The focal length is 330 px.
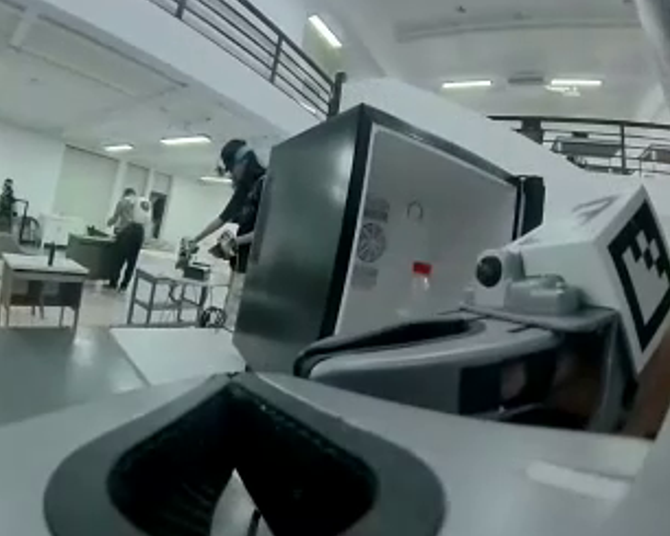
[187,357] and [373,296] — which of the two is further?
[373,296]

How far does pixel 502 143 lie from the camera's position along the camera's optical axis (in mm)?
4092

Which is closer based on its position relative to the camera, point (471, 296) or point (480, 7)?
point (471, 296)

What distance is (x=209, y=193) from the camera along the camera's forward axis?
6.604 m

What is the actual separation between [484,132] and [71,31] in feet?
16.268

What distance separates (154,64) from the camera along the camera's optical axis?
7.384 ft

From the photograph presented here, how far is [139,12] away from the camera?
1.855 m

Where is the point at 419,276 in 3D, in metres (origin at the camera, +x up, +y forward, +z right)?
(-0.018, 0.640, 0.157)

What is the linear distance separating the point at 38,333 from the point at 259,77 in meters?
3.469

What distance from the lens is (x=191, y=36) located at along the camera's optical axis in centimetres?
238.3

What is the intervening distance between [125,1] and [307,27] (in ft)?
13.072

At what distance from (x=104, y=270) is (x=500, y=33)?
8538 millimetres

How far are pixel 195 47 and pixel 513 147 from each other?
12.922ft

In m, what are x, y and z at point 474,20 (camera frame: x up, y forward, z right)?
(4.428, 5.288, 2.935)

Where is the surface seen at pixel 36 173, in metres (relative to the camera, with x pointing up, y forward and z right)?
(1.678, 4.445, -5.675)

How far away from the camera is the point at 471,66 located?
22.236ft

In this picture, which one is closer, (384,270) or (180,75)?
(384,270)

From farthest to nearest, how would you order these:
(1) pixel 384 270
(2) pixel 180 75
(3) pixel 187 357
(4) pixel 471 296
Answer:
(2) pixel 180 75 → (1) pixel 384 270 → (3) pixel 187 357 → (4) pixel 471 296

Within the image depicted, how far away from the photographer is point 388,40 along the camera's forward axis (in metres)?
6.214

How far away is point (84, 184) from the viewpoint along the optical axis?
4743mm

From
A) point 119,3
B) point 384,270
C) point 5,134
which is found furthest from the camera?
point 5,134

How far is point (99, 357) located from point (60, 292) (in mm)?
759

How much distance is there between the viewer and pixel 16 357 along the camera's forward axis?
141.8 centimetres
